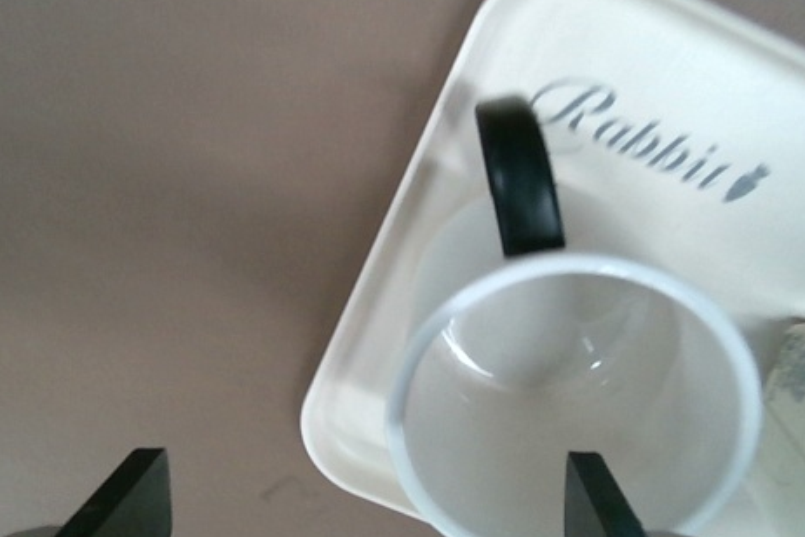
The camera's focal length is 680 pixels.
Does the tray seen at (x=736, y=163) lie closer than 0.077m to the tips of the claw? -> No.
At what distance from the camera does the cup appear (m)? A rough figure will do. Digits only. -> 0.26
How far left/right must the TCP travel to sit in line with the cup (m)? A rough figure will do. -> right 0.06
My hand camera: how far up or down to the cup from my aim (m)? A rough figure will do. -> up 0.01
